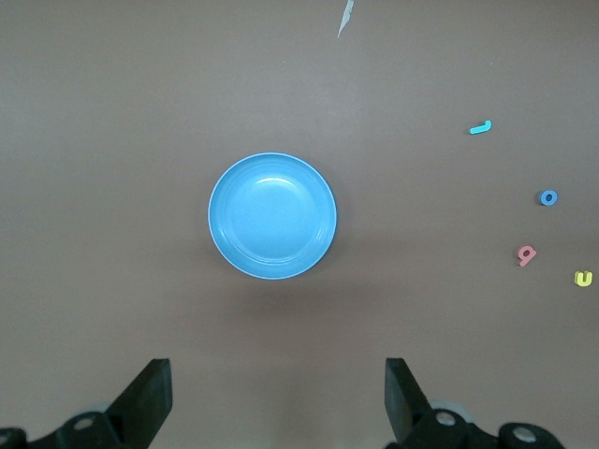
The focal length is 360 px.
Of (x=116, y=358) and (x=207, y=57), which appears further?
(x=116, y=358)

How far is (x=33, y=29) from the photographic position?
532 millimetres

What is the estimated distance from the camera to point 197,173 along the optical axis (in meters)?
0.569

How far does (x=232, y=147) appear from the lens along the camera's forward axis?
1.841ft

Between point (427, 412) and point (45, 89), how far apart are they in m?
0.669

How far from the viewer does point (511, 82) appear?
1.769ft

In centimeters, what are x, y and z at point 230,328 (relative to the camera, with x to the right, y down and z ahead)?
(-12.2, 17.1, 61.6)

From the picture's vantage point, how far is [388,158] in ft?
1.845

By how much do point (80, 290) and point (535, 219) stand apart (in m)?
0.759

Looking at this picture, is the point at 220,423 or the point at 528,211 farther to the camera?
the point at 220,423

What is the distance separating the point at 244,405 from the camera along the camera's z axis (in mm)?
642

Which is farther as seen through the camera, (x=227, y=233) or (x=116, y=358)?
(x=116, y=358)

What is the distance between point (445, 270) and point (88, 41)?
65.5 centimetres

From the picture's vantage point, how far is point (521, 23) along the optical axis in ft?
1.719

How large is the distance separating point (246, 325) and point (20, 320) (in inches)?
15.34

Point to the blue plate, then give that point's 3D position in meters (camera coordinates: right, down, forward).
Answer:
(271, 215), at (-0.048, -0.021, 0.575)

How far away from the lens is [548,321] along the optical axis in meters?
0.609

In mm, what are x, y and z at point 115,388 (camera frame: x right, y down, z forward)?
(-331, 284, 637)
